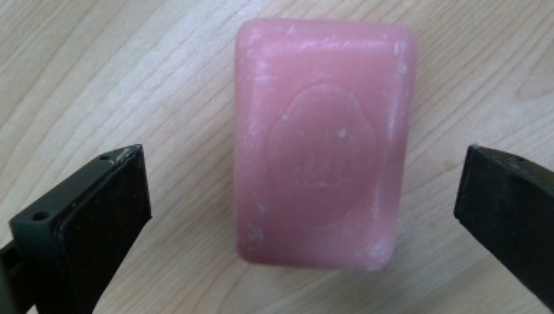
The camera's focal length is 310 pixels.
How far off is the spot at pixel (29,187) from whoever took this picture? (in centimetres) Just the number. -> 12.9
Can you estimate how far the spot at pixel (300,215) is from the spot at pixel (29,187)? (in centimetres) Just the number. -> 11.7
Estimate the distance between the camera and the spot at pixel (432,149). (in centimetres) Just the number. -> 12.0
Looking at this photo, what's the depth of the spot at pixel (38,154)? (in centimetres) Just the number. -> 12.6
